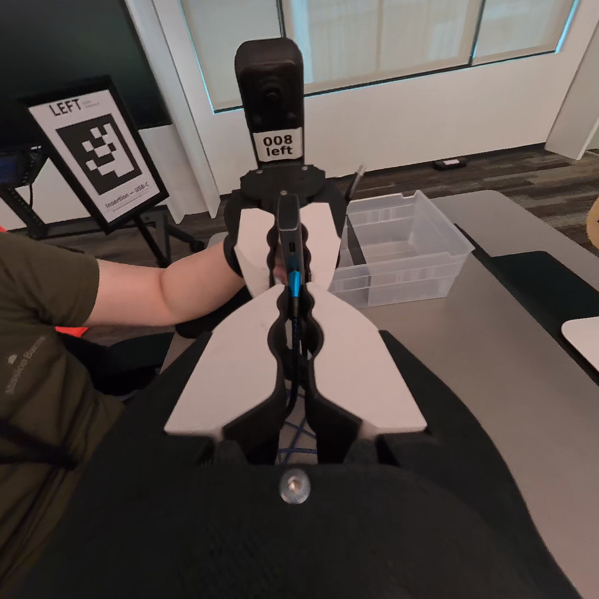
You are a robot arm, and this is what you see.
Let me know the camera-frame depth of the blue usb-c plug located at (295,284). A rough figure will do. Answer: About 0.13 metres.
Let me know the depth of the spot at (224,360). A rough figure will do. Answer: About 0.08 metres.
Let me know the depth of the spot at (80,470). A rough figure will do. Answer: About 0.34 metres.
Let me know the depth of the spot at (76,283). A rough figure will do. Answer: About 0.36 metres.
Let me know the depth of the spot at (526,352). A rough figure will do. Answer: About 0.35 metres.
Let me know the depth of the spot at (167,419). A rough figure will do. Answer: About 0.07 metres.
